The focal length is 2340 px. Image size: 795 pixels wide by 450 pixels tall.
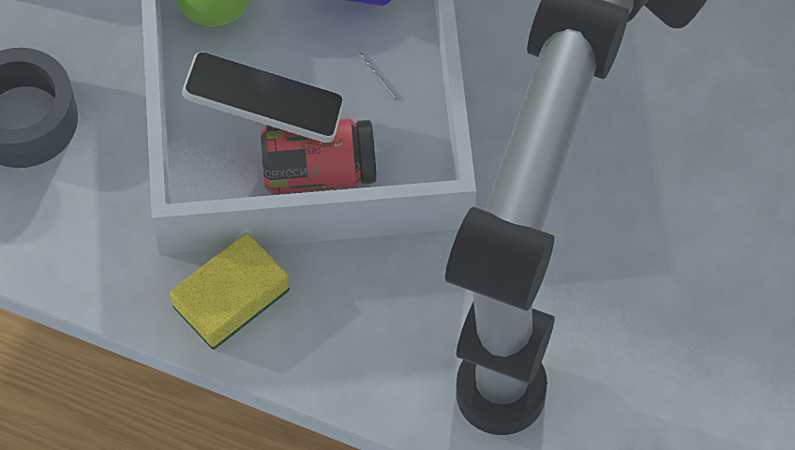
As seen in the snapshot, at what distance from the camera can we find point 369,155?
2196 millimetres

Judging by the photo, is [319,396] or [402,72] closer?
[319,396]

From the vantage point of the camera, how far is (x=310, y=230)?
2.201m

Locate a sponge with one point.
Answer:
(230, 291)

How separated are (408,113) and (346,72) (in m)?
0.077

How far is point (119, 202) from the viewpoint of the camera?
2.244 metres

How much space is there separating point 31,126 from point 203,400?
0.970m

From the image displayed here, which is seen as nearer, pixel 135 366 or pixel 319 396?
pixel 319 396

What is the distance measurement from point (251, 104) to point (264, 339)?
220 millimetres

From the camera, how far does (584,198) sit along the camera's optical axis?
2.242m

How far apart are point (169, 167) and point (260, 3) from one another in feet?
0.671

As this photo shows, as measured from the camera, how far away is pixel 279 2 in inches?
92.25

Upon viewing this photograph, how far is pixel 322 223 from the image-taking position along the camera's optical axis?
2.191 metres

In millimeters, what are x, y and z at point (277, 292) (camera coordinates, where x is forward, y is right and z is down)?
(2180, -112, 63)

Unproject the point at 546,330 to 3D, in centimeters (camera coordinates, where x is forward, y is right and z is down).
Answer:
(200.4, 12.7, 9.0)

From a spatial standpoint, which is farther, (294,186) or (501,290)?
(294,186)

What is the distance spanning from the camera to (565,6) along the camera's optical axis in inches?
76.47

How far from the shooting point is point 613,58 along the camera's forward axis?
1.979m
